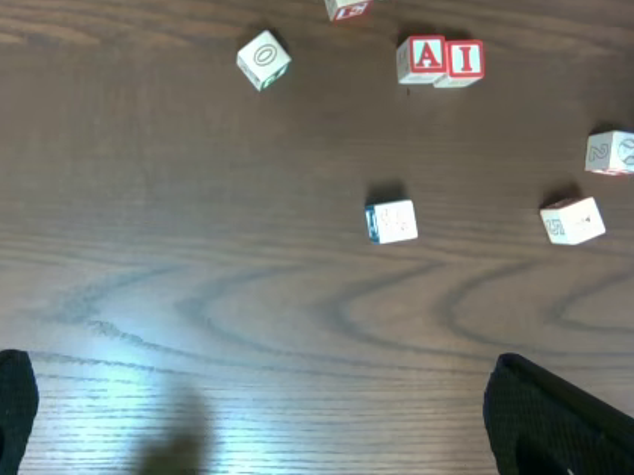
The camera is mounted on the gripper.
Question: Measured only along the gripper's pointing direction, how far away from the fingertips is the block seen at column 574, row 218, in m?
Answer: ~0.274 m

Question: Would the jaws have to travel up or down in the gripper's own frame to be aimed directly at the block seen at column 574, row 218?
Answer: down

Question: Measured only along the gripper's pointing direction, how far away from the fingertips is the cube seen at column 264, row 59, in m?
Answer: ~0.316 m

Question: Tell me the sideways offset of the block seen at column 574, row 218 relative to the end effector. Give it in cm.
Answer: right by 25.4 cm

